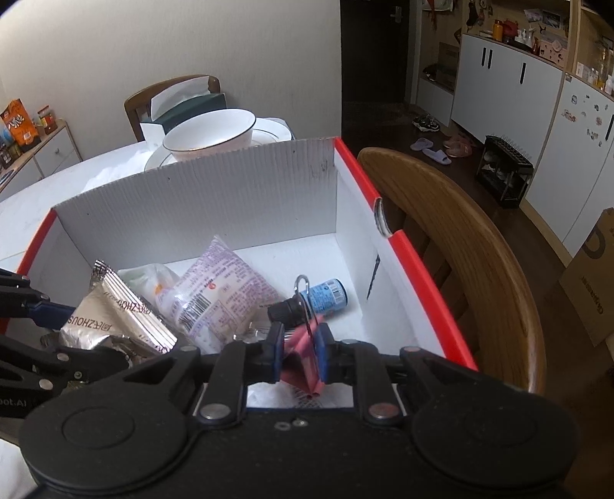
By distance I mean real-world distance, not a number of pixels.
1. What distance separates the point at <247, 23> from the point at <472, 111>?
173.6 centimetres.
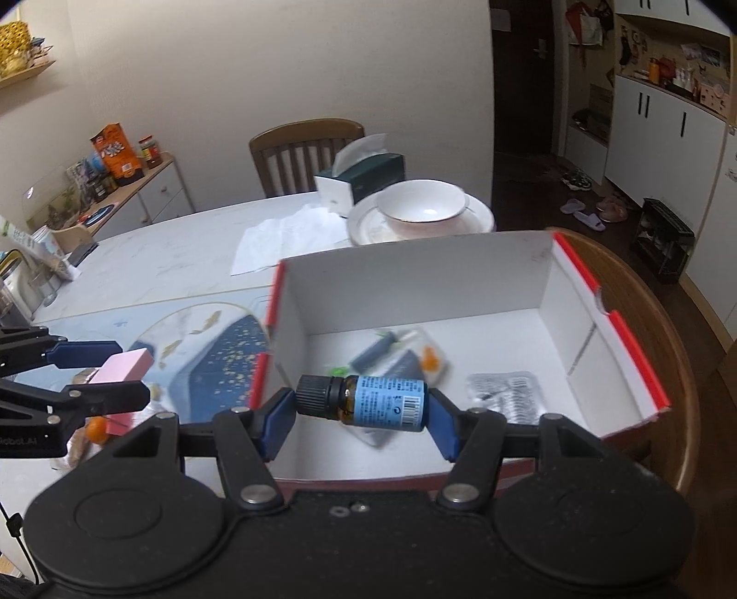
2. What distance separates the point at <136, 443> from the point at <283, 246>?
48.7 centimetres.
